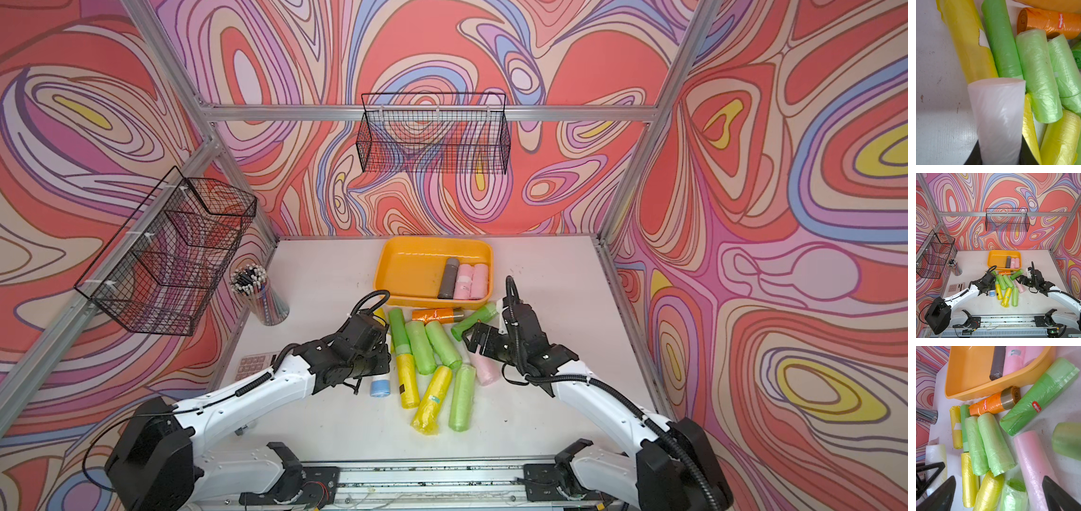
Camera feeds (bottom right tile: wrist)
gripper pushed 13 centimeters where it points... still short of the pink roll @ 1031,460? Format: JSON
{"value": false}
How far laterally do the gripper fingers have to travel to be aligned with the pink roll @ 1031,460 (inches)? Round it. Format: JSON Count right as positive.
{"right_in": 2}
